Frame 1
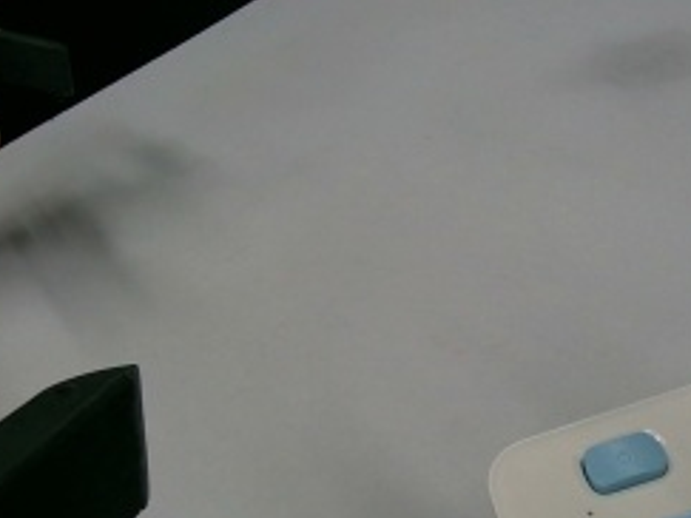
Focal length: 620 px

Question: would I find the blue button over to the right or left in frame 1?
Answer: right

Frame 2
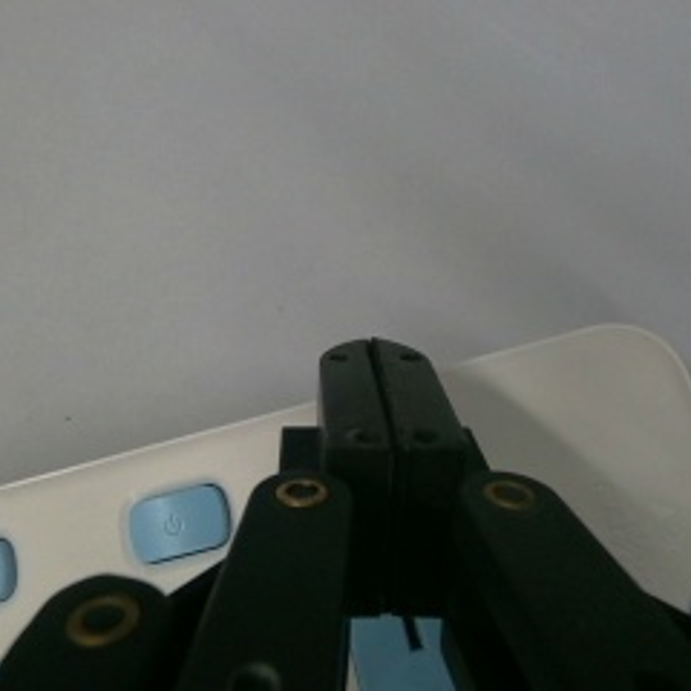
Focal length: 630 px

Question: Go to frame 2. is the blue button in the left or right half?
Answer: left

